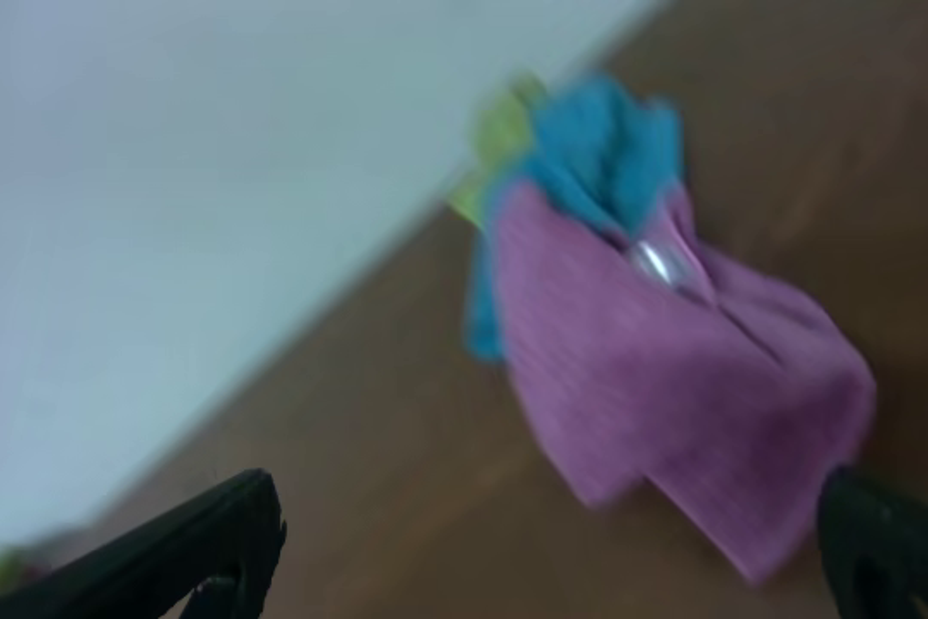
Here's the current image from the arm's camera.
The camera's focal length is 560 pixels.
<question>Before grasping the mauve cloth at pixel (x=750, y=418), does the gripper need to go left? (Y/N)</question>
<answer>N</answer>
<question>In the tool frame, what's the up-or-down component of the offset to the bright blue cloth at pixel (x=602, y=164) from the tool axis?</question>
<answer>Up 0.6 cm</answer>
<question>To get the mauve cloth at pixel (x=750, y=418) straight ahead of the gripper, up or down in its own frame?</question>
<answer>Down</answer>
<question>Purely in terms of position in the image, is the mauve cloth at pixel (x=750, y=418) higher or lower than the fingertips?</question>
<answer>Higher</answer>
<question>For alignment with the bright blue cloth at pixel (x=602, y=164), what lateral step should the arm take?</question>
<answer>Right 3.7 cm</answer>
